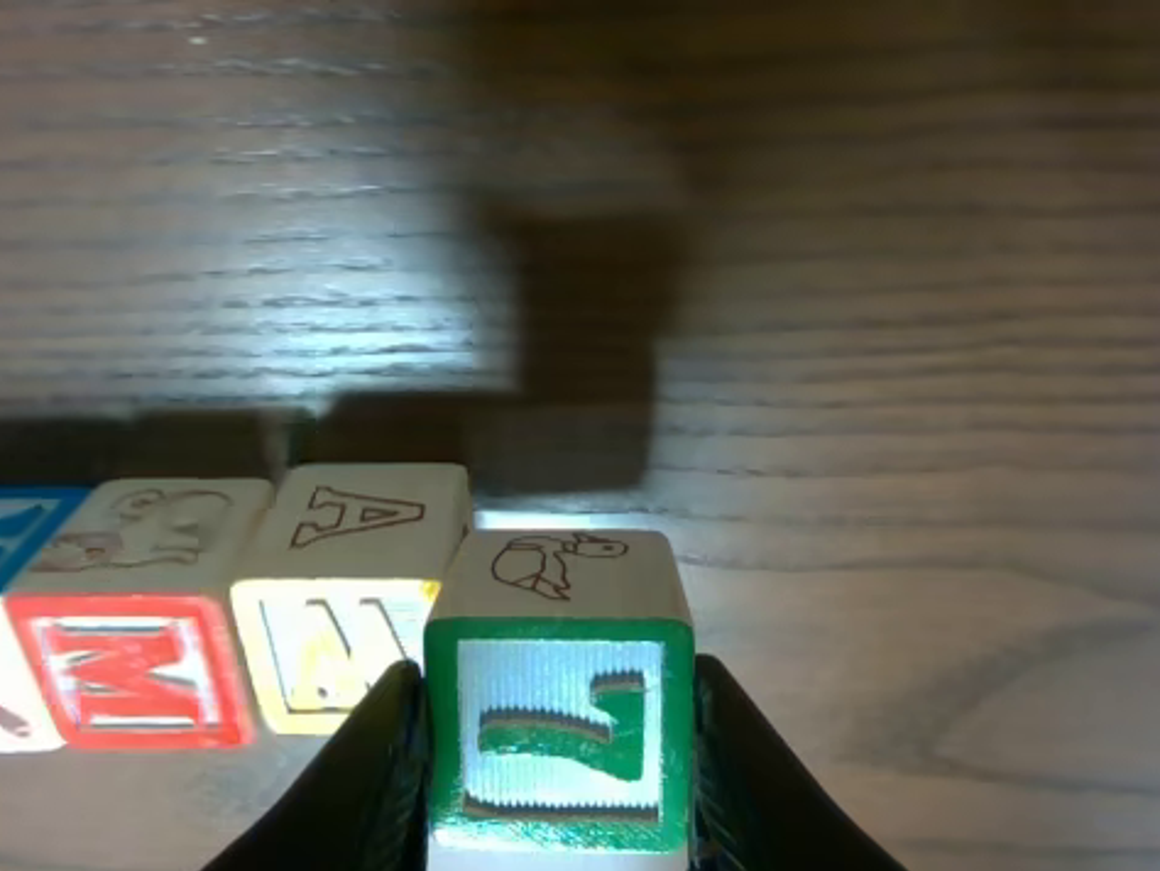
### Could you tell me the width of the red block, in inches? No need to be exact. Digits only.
1

